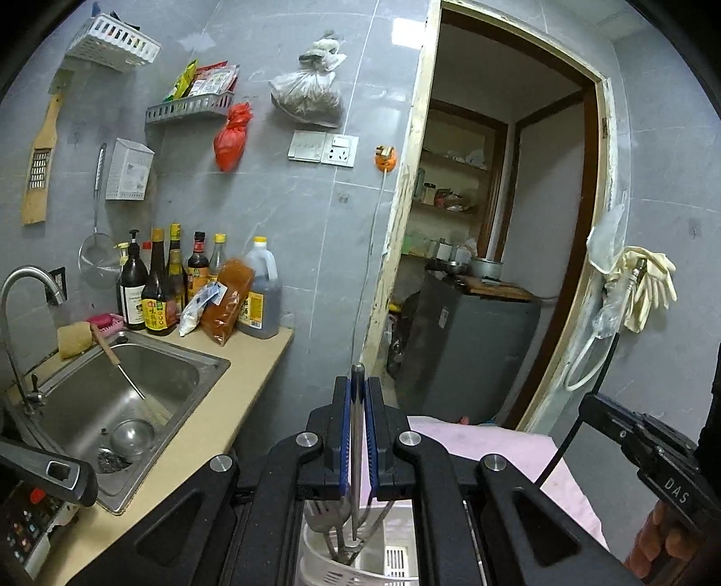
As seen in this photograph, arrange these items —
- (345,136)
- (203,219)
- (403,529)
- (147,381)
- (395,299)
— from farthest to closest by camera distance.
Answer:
(395,299) > (203,219) > (345,136) > (147,381) > (403,529)

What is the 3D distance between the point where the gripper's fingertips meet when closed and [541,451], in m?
0.55

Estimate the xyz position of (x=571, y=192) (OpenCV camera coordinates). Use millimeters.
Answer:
(1030, -584, 937)

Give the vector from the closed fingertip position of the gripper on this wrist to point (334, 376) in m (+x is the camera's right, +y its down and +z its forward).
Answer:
(-0.068, 0.153, 0.692)

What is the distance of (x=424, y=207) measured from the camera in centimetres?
188.9

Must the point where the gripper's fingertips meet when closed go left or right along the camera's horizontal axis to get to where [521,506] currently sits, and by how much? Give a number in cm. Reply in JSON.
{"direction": "right", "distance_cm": 4.3}

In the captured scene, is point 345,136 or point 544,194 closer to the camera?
point 345,136

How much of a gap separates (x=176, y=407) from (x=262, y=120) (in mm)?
743

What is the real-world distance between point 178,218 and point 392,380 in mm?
1587

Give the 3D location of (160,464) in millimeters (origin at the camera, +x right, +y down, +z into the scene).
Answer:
(-273, 209, 272)

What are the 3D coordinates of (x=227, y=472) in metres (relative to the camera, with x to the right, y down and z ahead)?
(-0.037, 0.046, 0.064)

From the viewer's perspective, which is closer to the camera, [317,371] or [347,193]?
[347,193]

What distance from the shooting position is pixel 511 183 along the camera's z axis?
1.54m

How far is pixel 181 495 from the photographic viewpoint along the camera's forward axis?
0.05 m

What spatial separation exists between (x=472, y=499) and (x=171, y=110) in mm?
891

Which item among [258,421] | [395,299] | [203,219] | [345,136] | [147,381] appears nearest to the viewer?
[147,381]

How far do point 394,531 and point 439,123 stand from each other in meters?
2.27

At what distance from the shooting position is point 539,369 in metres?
0.90

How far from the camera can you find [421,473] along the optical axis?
0.215 feet

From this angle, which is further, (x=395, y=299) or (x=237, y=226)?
(x=395, y=299)

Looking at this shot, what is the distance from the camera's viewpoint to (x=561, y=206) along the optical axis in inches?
40.51

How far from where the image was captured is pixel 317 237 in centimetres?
68.8

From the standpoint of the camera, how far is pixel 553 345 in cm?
84.3

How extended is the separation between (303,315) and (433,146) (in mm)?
1729

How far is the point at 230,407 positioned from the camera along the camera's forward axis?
16.93 inches

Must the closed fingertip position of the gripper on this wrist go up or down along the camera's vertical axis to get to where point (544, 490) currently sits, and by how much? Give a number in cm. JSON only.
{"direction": "down", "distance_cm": 28.1}

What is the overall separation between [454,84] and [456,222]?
3.652 feet
